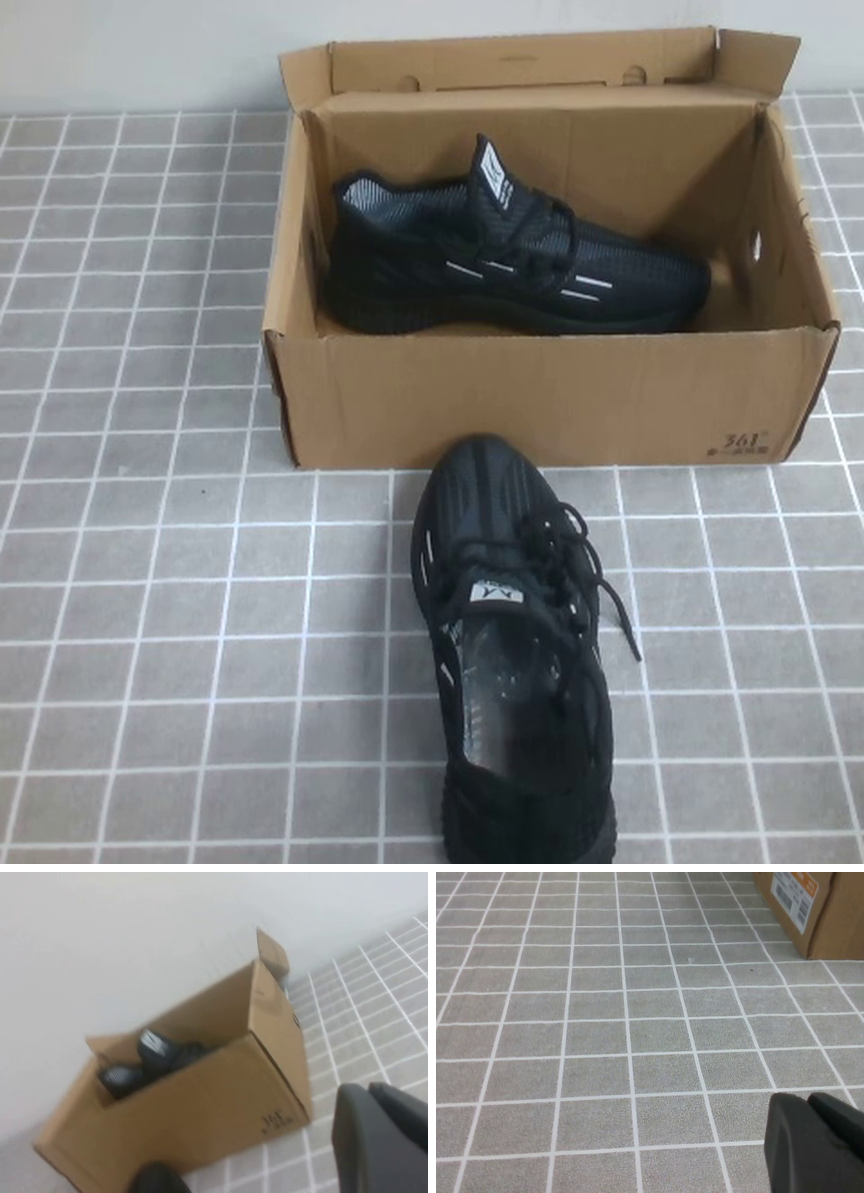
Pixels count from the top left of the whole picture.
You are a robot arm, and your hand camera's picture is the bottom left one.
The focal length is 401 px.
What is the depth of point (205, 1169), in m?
0.476
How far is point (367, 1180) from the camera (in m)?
0.062
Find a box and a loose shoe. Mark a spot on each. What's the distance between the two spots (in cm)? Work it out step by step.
Box: at (201, 1120), depth ≈ 44.1 cm
Loose shoe: at (157, 1181), depth ≈ 43.5 cm
Offset across the image ≈ 8.0 cm
Depth offset = 44.1 - 43.5 = 0.6 cm
Distance = sqrt(offset across the image^2 + depth offset^2) = sqrt(8.0^2 + 0.6^2) = 8.0 cm
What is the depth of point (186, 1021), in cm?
61.9
